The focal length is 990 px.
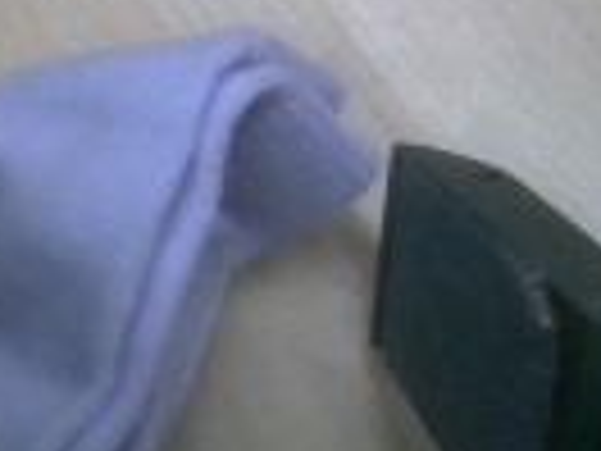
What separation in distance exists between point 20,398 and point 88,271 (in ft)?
0.04

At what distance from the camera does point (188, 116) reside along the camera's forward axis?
0.285 ft

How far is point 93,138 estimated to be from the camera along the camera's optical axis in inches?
3.52

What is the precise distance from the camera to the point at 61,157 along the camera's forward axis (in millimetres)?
89

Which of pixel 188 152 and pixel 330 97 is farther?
pixel 330 97

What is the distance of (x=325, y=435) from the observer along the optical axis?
11.8 centimetres

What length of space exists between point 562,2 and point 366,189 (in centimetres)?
3.4

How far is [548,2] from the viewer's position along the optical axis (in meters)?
0.13

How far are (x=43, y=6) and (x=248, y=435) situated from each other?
2.48 inches

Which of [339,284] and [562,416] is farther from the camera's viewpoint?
[339,284]

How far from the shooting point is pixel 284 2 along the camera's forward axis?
131 mm

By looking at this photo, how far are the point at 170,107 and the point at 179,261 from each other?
14mm

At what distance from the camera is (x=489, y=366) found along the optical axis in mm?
80

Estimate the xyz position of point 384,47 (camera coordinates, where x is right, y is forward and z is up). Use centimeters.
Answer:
(1.0, 12.9, 2.2)

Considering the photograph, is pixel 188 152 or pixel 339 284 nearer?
pixel 188 152

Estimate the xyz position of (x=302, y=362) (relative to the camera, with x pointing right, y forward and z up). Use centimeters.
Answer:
(0.0, 12.0, -1.6)

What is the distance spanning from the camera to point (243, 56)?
91mm

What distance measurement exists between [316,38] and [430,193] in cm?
4.6

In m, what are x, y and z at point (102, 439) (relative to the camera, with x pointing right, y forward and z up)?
(-0.017, 0.084, -0.018)

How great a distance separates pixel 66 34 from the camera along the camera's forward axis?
131mm

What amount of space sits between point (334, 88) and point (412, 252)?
0.04 metres
